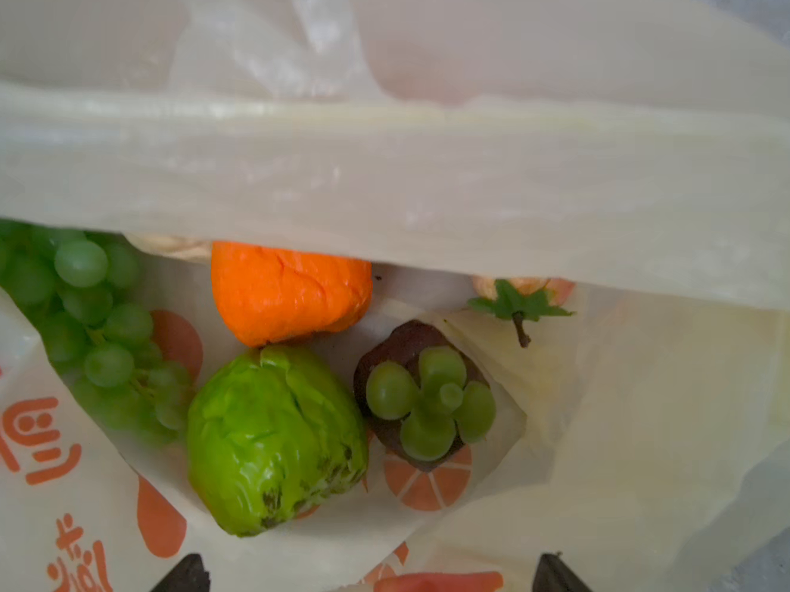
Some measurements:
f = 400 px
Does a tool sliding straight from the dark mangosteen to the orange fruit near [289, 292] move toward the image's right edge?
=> No.
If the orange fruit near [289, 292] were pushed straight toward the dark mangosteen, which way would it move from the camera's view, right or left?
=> Right.
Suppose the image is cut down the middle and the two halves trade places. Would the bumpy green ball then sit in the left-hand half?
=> No.
